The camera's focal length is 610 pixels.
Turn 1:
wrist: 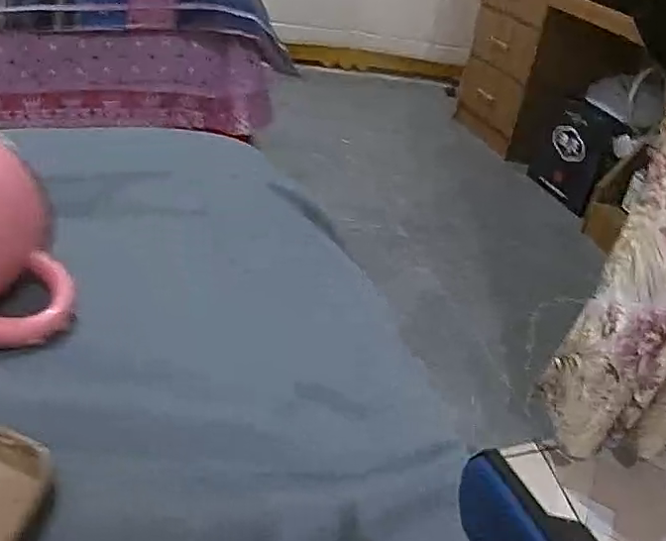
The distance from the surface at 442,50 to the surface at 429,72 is 11.9 cm.
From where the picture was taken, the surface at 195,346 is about 24.3 cm away.
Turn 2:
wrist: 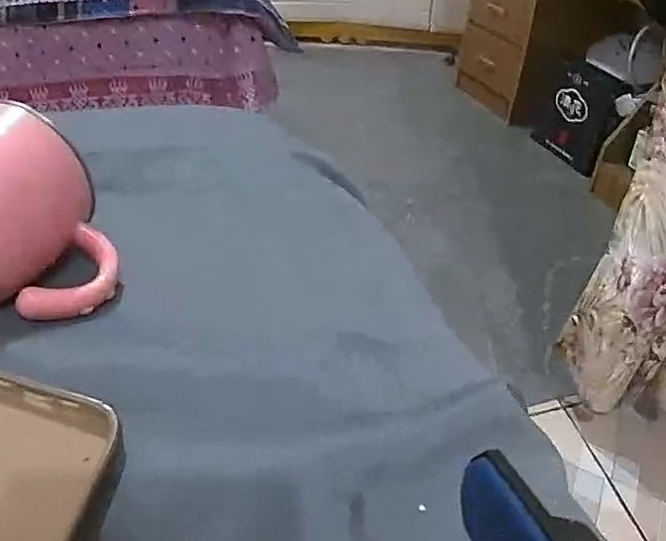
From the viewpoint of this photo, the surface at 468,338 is 107.1 cm away.
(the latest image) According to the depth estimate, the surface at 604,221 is 154.7 cm from the camera.
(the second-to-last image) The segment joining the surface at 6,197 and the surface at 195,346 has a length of 9.8 cm.
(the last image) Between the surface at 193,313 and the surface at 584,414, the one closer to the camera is the surface at 193,313.
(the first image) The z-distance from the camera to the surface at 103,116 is 104.7 cm.
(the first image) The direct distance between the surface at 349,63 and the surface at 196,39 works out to 169.4 cm.
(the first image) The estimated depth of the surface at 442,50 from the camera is 270.4 cm.
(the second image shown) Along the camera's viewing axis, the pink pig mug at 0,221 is 21.1 cm out.
